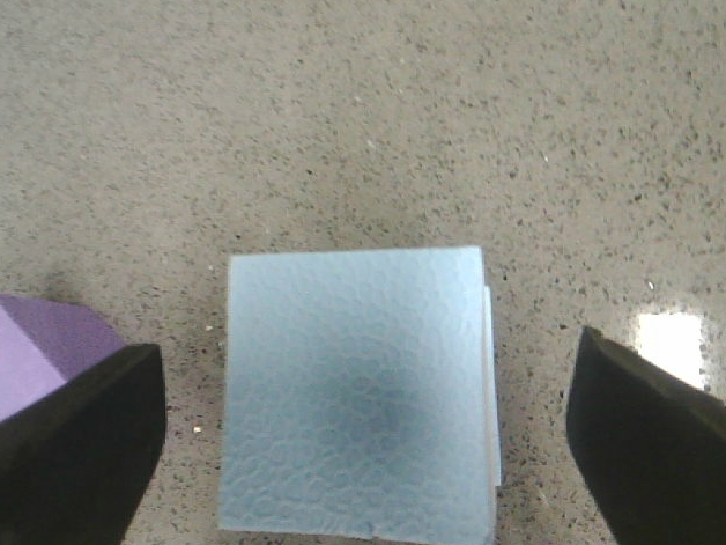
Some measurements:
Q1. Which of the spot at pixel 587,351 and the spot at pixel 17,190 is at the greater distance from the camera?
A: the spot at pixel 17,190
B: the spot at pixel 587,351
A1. A

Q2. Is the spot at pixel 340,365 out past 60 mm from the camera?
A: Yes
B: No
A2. A

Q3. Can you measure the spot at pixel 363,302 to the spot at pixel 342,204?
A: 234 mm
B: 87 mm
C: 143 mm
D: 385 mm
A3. C

